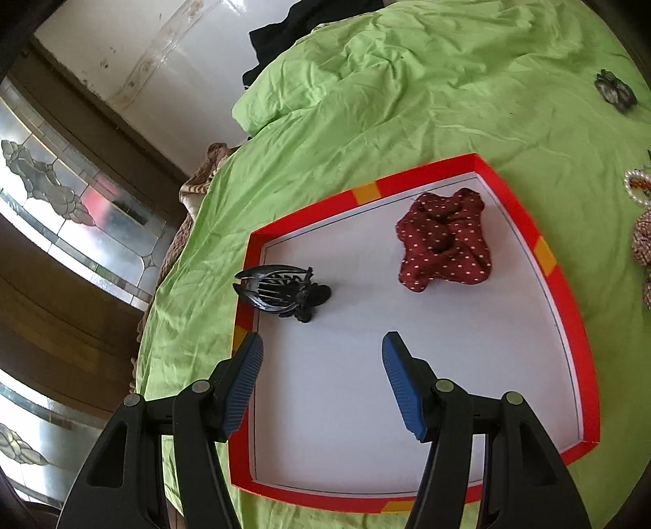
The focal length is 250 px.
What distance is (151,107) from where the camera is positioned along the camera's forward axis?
671mm

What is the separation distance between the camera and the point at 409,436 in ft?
0.436

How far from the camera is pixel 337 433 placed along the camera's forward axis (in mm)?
156

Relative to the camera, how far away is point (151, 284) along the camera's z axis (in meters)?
0.768

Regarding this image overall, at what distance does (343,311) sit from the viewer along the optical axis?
20.6 cm

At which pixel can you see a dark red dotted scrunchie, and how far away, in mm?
[443,243], 165 mm

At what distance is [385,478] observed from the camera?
0.123 metres

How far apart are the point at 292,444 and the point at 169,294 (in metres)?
0.332

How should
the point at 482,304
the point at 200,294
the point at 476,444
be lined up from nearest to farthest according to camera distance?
the point at 476,444 → the point at 482,304 → the point at 200,294

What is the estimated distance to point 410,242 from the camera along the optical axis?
0.175m

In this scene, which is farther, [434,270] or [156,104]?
[156,104]

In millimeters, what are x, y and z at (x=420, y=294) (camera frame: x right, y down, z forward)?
(73, 17, 180)

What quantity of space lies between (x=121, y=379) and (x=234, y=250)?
0.719 m

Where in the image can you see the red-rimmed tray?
(570,309)

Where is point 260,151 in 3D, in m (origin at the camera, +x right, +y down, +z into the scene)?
(-0.118, -0.225, 0.419)

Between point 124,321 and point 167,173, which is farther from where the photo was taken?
point 167,173

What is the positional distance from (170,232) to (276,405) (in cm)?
92.3

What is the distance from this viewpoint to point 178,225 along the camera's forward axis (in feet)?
2.924

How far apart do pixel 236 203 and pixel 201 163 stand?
0.787 m
